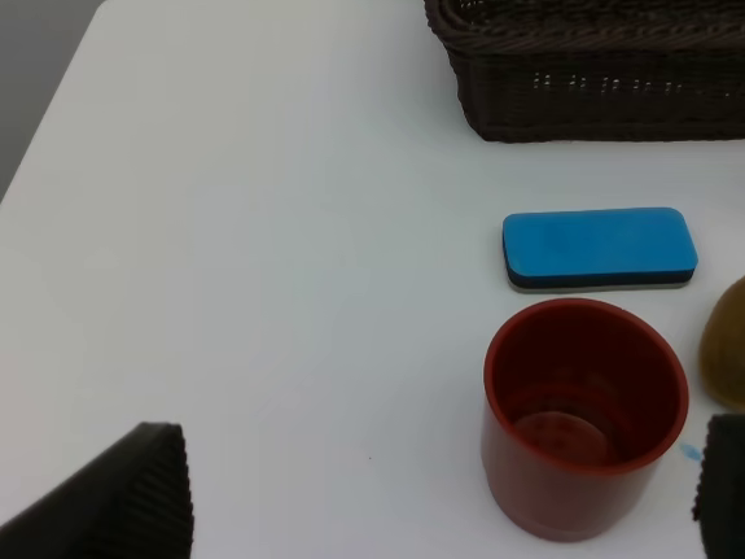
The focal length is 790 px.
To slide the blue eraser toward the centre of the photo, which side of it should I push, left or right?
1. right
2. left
1
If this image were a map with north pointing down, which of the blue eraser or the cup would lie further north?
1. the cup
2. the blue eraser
1
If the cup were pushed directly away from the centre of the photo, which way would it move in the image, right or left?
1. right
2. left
1
